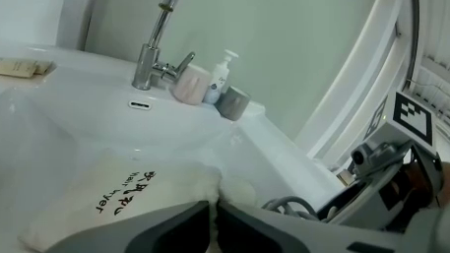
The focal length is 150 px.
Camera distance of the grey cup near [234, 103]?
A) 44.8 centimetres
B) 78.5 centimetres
A
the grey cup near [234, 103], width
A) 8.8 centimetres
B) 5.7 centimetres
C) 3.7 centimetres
A
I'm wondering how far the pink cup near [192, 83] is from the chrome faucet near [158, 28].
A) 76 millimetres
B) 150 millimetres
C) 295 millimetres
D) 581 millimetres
B
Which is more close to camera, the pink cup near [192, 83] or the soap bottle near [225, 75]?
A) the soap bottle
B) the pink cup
B
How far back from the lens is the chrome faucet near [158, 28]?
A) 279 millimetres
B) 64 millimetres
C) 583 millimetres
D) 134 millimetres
A
